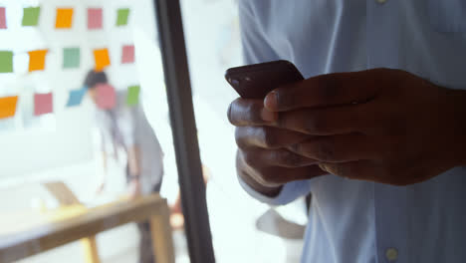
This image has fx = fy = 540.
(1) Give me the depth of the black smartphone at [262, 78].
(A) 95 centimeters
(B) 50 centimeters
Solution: (B) 50 centimeters
